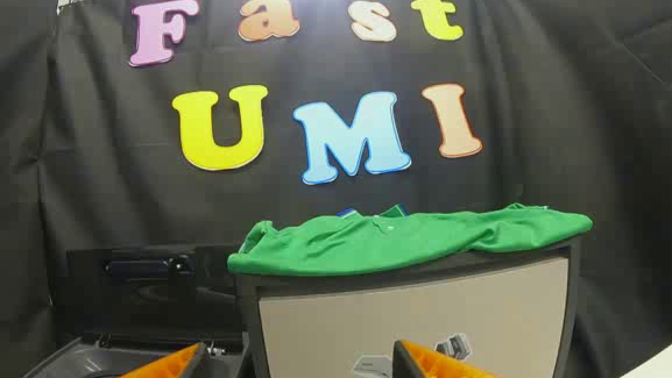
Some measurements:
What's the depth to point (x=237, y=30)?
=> 1.283 metres
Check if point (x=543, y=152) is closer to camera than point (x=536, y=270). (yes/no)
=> No
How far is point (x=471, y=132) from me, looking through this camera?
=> 1.265 metres
